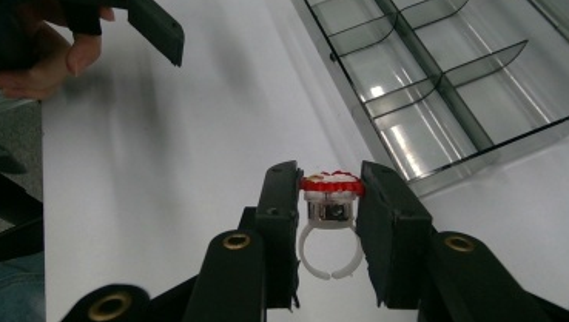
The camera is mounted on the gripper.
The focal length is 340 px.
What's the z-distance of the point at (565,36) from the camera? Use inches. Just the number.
7.3

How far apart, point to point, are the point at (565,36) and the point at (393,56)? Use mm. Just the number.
99

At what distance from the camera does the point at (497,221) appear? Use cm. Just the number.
19.0

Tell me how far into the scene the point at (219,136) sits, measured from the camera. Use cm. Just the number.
24.2

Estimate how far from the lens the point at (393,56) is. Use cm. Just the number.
24.4

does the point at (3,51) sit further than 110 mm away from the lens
Yes

